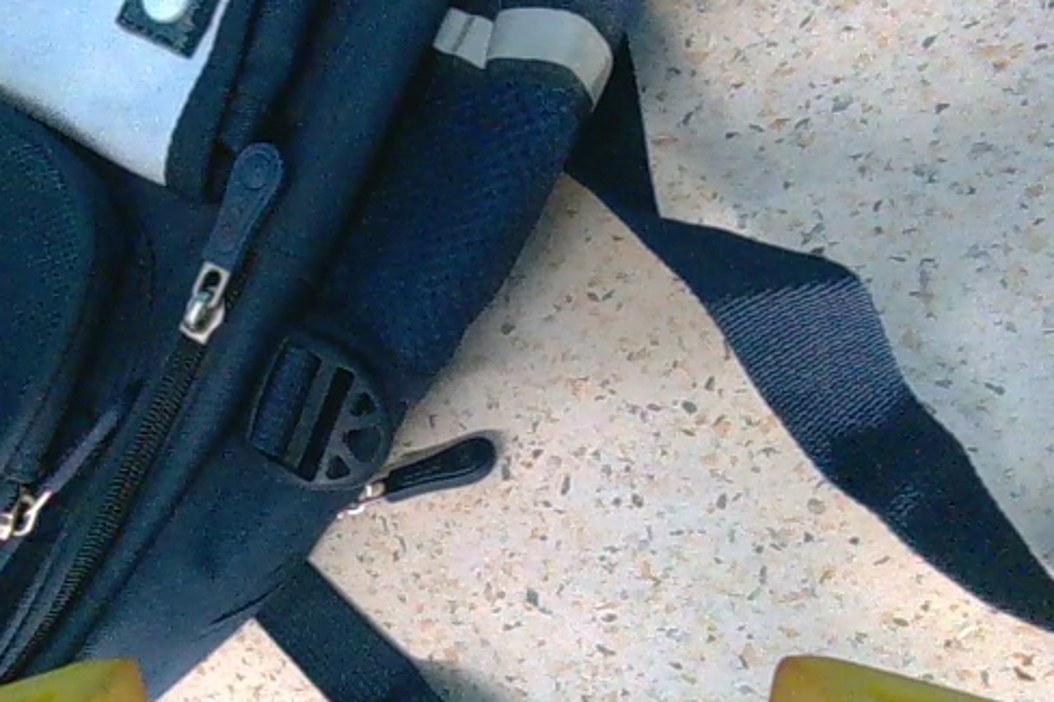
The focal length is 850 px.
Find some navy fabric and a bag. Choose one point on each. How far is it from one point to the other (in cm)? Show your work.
Navy fabric: pixel (798, 320), depth ≈ 14.8 cm
Bag: pixel (154, 165), depth ≈ 20.6 cm
Offset in the image plane ≈ 14.0 cm
Depth offset = 20.6 - 14.8 = 5.8 cm
Straight-line distance = √(offset in the image plane² + depth offset²) = √(14.0² + 5.8²) = 15.2 cm
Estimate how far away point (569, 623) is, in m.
0.199
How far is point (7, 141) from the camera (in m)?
0.213
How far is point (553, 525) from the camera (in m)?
0.205
